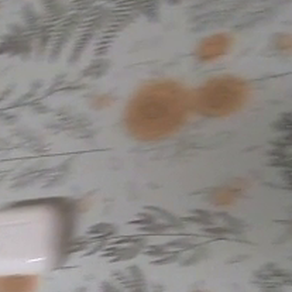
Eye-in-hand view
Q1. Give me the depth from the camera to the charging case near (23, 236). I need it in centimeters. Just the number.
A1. 33.0

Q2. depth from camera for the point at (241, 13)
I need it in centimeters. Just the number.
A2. 37.8

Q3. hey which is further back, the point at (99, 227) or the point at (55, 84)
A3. point at (55, 84)

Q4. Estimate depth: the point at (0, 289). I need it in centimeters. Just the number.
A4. 34.1

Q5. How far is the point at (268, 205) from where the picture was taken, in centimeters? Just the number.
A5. 30.9

